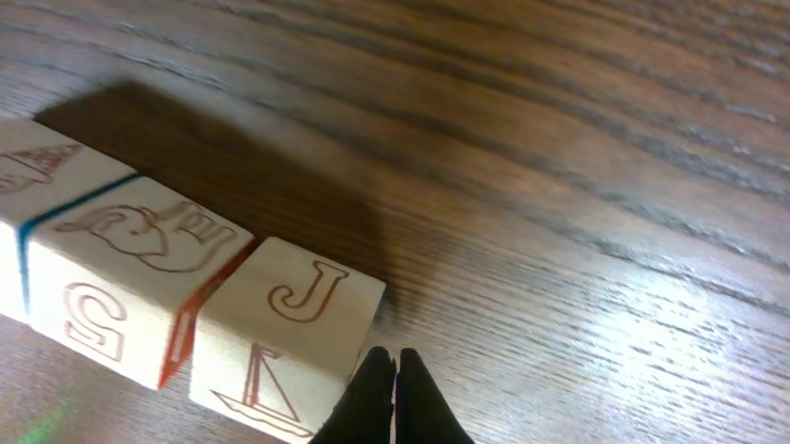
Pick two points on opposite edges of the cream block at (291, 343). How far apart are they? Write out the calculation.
True span ≈ 3.0 cm
Edges: (203, 306), (352, 369)
Span in the image = √((352 − 203)² + (369 − 306)²) = 162 px
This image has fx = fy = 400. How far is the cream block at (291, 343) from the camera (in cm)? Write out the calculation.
Distance from the camera = focal length × true span / span in the image = 400 × 3.0 / 162 = 7.4 cm
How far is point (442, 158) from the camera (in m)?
0.08
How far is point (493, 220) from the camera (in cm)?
8.4
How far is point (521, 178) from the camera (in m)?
0.08
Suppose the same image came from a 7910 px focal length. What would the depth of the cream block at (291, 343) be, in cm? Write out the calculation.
Distance from the camera = focal length × true span / span in the image = 7910 × 3.0 / 162 = 146.5 cm
